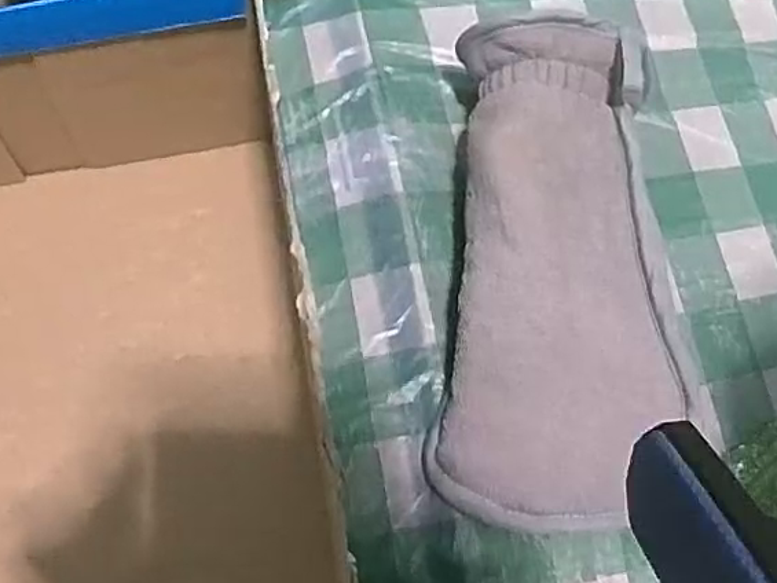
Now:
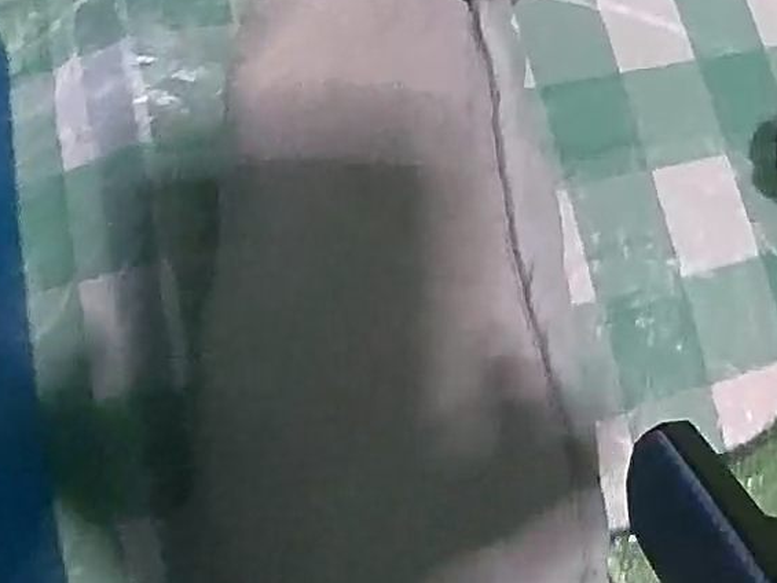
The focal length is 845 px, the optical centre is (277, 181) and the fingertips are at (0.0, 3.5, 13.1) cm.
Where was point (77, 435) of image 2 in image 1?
[350, 380]
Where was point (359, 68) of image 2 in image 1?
[554, 147]
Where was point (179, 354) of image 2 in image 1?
[427, 327]
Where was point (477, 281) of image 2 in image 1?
[623, 285]
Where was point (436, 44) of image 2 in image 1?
[597, 136]
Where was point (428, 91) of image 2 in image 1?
[594, 166]
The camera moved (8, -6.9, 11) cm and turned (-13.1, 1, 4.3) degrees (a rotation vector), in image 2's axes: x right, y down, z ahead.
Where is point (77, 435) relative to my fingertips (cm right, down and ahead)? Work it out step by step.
In image 1: (350, 380)
Lens distortion: large, but it mostly cancels out here
Without the rotation = (350, 380) rotated by (13.1, -1, -4.3) degrees = (341, 178)
Disparity in x = 341 - 77 = 264 px
Pixels from centre = 341 - 277 = 64 px
Depth = (focal length * move right - pixels from centre * move ahead) / disparity = (845 * 8 - 64 * 11) / 264 = (6760 - 704) / 264 = 6056 / 264 = 22.9 cm
Right of the camera: about -5.7 cm
Down from the camera: about 7.3 cm
Offset = (right, down, depth) - fingertips = (-5.7, 7.3, 22.9) - (0.0, 3.5, 13.1) = (-5.7, 3.8, 9.8) cm
Between the fingers? no
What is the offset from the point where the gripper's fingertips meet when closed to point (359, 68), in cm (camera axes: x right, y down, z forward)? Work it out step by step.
In image 1: (554, 147)
Lens distortion: too large to triangulate
Estimated depth: about 19.7 cm
Right of the camera = (x - centre x) * depth / focal length = (359 - 277) * 19.7 / 845 = 1.9 cm
Down from the camera = (y - centre y) * depth / focal length = (68 - 181) * 19.7 / 845 = -2.6 cm
Offset = (right, down, depth) - fingertips = (1.9, -2.6, 19.7) - (0.0, 3.5, 13.1) = (1.9, -6.1, 6.6) cm
Between the fingers? no
